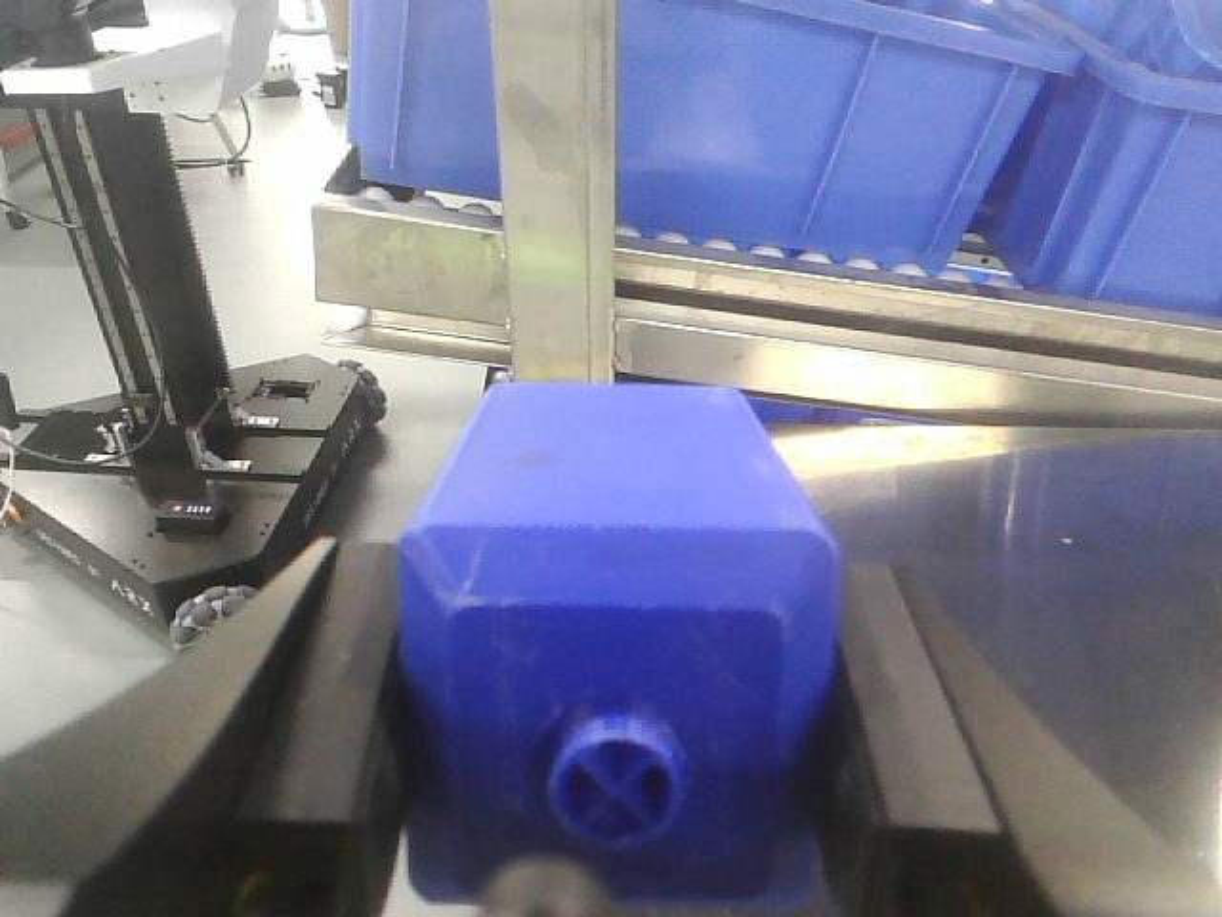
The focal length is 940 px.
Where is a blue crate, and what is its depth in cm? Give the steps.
Position in the image: (1104, 205)
Edges: (1098, 296), (1125, 59)
Apparent size = √((1125 - 1098)² + (296 - 59)²) = 239 px
Real size ≈ 15.5 cm
Depth = focal length × real size / apparent size = 940 × 15.5 / 239 = 61.0 cm
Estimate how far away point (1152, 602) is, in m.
0.48
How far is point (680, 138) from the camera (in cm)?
62.8
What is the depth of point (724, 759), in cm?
8.7
